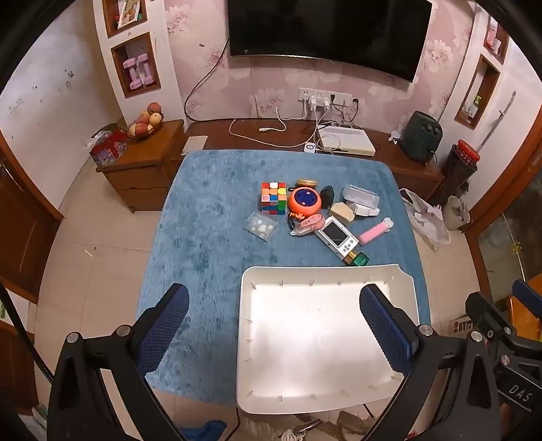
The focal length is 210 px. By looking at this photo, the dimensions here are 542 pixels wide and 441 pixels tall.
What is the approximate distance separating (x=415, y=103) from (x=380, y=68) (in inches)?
16.26

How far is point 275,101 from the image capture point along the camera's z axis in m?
1.150

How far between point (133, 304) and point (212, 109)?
1279mm

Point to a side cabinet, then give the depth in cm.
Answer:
(146, 169), 93.9 cm

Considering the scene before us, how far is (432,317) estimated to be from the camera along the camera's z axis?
90.9 cm

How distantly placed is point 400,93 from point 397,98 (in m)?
0.049

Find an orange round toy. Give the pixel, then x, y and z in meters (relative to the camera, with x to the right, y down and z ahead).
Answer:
[305,201], at (0.078, -0.042, 0.471)

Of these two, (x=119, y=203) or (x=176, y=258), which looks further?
(x=119, y=203)

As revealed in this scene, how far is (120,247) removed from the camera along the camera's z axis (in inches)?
44.10

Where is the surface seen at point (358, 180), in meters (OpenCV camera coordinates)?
(0.250, -0.117, 0.557)

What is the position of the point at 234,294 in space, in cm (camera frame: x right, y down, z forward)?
(-7.3, 14.4, 38.8)

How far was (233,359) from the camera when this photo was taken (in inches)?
12.49

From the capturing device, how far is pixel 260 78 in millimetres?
1014

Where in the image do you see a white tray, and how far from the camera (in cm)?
[244, 306], 32.4 cm

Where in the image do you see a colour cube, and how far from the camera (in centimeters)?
(273, 198), 45.1 centimeters

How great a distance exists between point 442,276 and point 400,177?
2.463 feet

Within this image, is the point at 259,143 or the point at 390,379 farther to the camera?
the point at 259,143

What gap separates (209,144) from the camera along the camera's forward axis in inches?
43.53

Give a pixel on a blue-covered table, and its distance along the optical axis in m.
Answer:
(204, 237), 0.454 m

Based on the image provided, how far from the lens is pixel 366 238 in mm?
436

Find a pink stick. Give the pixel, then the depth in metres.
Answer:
(374,232), 0.442 metres

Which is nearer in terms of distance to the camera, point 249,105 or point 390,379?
point 390,379

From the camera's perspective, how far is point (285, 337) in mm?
343
